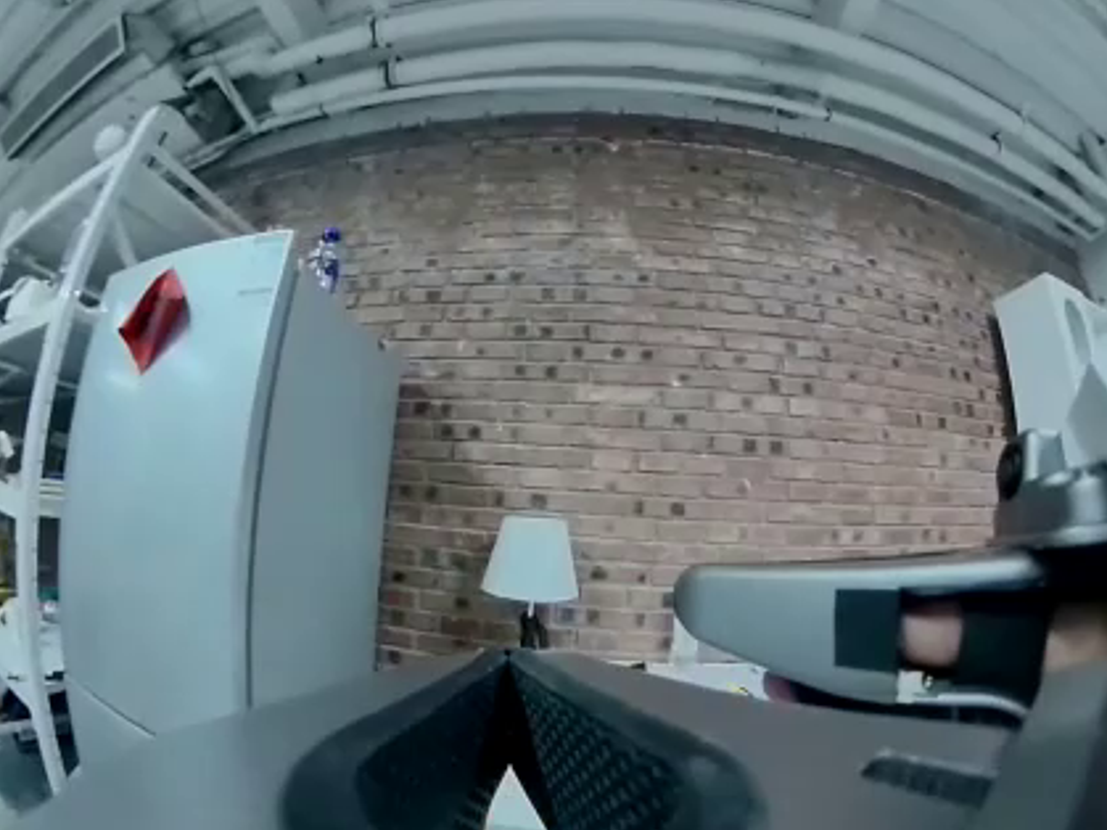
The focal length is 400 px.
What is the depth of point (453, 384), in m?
1.11
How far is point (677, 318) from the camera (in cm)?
105.0
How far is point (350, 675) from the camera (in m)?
0.82
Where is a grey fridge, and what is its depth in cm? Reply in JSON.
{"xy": [225, 471], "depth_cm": 50.3}
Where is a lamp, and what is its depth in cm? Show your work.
Position in the image: (532, 569)
Edge pixels: (482, 581), (577, 581)
Size in pixels = 577 − 482 = 95 px
Real size ≈ 20.5 cm
Distance = focal length × real size / size in pixels = 400 × 20.5 / 95 = 86.3 cm
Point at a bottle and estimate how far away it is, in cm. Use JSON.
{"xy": [326, 260], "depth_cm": 78.3}
